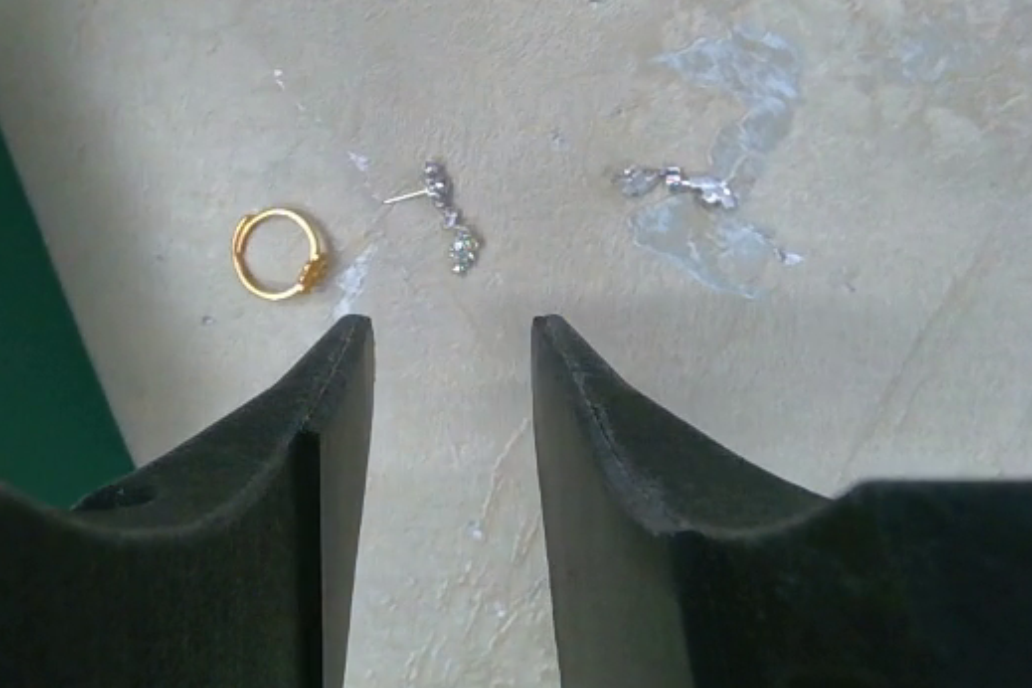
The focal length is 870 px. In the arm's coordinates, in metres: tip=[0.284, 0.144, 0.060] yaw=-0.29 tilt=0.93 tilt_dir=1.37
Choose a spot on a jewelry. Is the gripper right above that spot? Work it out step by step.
Jewelry: pixel (311, 275)
Going straight down, the gripper lands at: (478, 316)
Error right in the picture ≈ -0.037 m
Error up in the picture ≈ 0.010 m
Picture right, in the arm's axes = (cos(yaw), sin(yaw)) = (cos(-0.29), sin(-0.29)) = (0.958, -0.286)
Picture up, in the arm's axes = (-sin(yaw), cos(yaw)) = (0.286, 0.958)
Move = error right × picture right + error up × picture up = -0.037 × (0.958, -0.286) + 0.010 × (0.286, 0.958) = (-0.033, 0.020) m
Target = tip + move = (0.284, 0.144) + (-0.033, 0.020) = (0.251, 0.164) m
Distance to move = √((-0.033)² + 0.020²) = 0.039 m
Lined up (within 0.02 m)? 0.039 ≥ 0.02, so no
